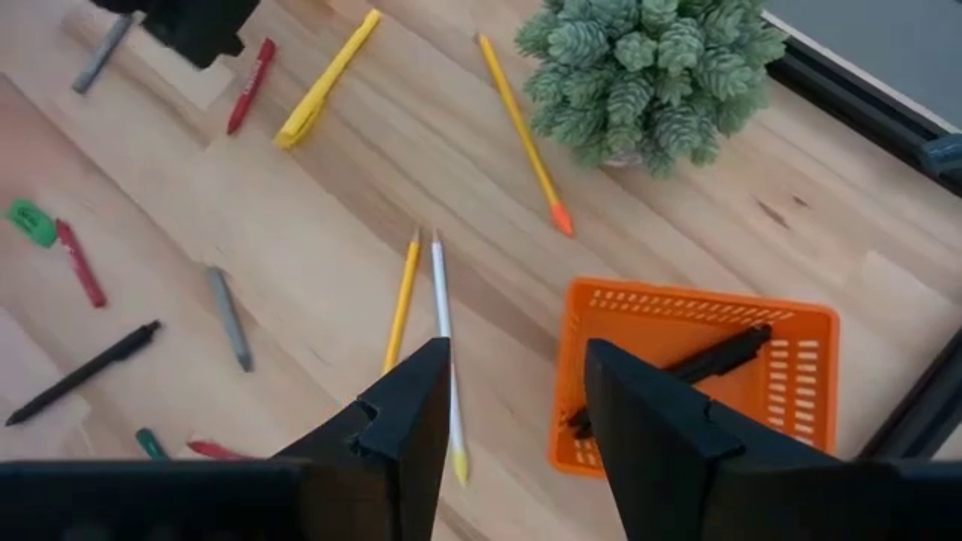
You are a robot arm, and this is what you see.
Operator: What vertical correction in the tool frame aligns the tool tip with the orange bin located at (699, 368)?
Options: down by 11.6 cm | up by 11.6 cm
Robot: down by 11.6 cm
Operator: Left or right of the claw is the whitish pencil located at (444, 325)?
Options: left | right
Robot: left
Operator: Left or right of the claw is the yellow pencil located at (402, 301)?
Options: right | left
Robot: left
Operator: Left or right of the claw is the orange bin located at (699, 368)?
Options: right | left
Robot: right
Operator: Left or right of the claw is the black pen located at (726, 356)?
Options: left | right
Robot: right
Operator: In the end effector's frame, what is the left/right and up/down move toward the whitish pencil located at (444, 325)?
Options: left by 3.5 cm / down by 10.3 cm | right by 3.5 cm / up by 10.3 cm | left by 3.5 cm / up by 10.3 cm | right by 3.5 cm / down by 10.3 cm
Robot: left by 3.5 cm / down by 10.3 cm
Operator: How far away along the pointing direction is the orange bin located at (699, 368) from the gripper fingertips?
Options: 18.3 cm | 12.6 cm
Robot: 18.3 cm
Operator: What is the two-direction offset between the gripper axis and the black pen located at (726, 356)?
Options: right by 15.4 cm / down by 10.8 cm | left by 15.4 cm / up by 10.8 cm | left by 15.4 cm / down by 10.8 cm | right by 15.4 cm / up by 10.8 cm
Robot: right by 15.4 cm / down by 10.8 cm
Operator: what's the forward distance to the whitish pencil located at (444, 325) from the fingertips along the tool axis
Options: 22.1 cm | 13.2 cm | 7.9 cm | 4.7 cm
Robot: 22.1 cm
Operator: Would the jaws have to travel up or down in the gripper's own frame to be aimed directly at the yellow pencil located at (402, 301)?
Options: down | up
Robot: down
